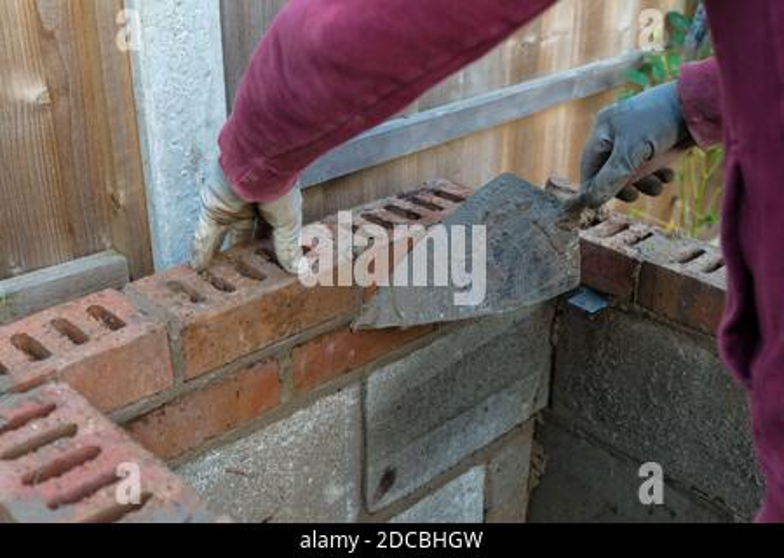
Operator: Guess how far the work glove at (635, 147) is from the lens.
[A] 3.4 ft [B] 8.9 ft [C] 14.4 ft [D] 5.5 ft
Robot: D
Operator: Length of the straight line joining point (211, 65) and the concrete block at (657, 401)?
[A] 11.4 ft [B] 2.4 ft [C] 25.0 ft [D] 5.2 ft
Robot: B
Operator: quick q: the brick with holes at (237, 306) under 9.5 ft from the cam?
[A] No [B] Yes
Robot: B
